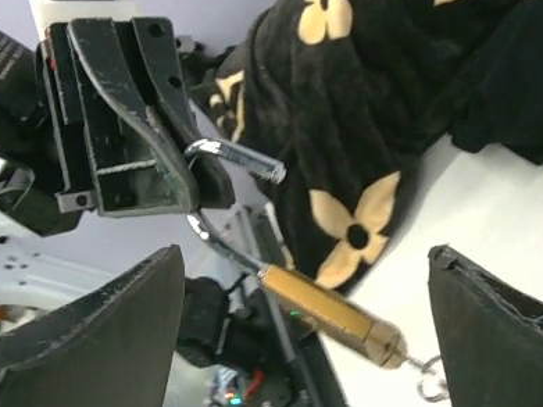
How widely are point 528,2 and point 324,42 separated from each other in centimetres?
20.7

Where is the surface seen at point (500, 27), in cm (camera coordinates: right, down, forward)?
(22.1, -17.0, 50.3)

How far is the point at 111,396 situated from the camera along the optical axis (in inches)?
3.88

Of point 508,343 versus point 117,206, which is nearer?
point 508,343

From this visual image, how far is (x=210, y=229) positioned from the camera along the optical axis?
0.244m

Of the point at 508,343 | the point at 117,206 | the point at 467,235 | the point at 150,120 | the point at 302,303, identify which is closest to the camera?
the point at 508,343

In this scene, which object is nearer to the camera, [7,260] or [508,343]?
[508,343]

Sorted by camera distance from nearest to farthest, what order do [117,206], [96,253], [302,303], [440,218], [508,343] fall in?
[508,343], [302,303], [117,206], [440,218], [96,253]

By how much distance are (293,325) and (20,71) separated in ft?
1.465

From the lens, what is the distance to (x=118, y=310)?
101mm

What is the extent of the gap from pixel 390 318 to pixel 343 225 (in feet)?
0.381

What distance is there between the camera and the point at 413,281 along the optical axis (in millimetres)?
557

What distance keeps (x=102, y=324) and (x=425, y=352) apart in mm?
458

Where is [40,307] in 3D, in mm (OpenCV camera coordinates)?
(-239, 108, 583)

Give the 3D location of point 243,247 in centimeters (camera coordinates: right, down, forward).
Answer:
(-4.3, 7.1, 87.4)

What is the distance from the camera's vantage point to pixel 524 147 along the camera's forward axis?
1.636ft

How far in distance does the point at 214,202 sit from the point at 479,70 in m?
0.362

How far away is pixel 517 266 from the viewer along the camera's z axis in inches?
18.36

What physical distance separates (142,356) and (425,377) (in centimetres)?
42.3

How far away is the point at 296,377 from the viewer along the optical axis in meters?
0.622

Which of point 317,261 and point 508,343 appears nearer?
point 508,343

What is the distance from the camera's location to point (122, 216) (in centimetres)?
26.9

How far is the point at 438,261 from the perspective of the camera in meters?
0.141
